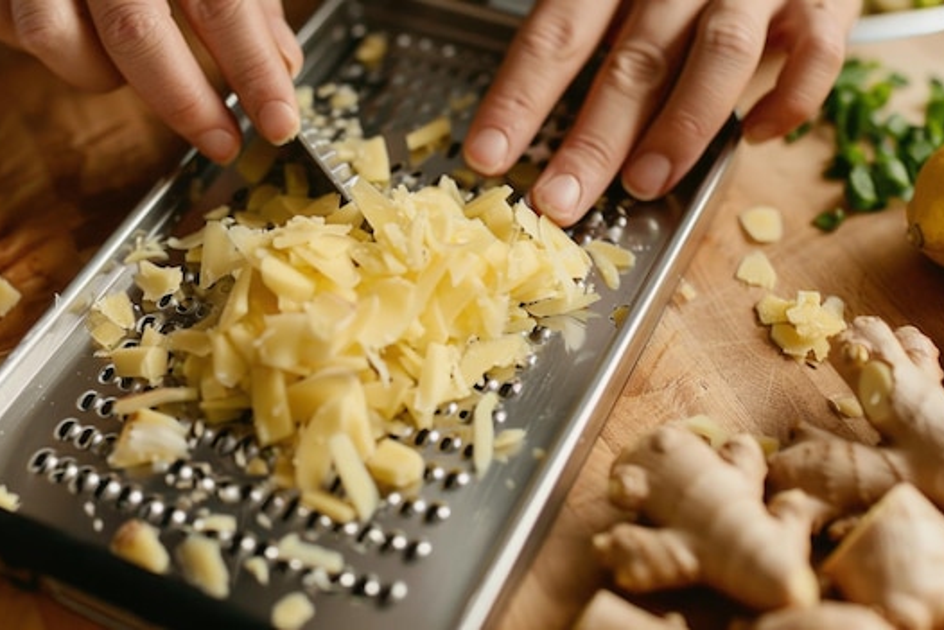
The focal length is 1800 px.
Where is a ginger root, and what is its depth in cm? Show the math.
Location: (708, 523)
Edges: (611, 480), (817, 580)
Size in pixels = sqrt((817 - 611)^2 + (580 - 480)^2) = 229 px
Actual size ≈ 6.2 cm
Distance = focal length * actual size / size in pixels = 1800 * 6.2 / 229 = 48.7 cm
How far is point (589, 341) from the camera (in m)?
0.550
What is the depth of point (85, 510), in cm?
50.6
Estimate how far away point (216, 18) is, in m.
0.582
